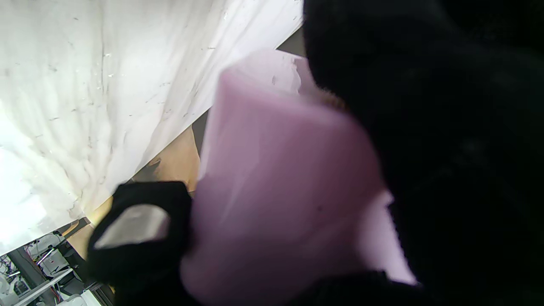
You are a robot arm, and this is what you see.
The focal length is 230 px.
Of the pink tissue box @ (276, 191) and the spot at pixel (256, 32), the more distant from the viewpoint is the spot at pixel (256, 32).
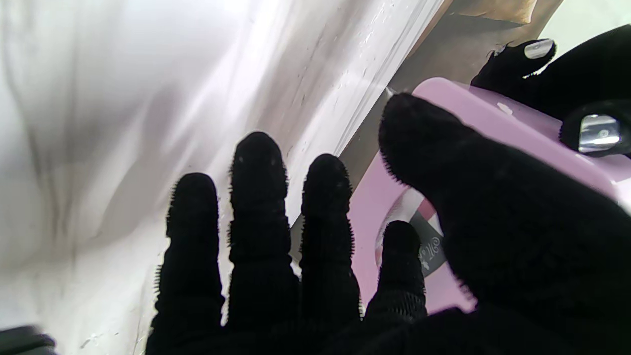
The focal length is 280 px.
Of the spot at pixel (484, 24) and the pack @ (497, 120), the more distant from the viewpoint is the spot at pixel (484, 24).
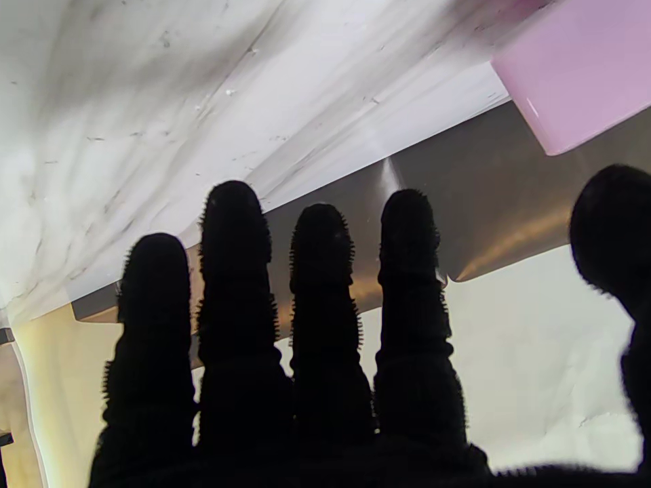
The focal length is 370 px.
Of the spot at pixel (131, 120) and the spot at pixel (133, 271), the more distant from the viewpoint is the spot at pixel (131, 120).
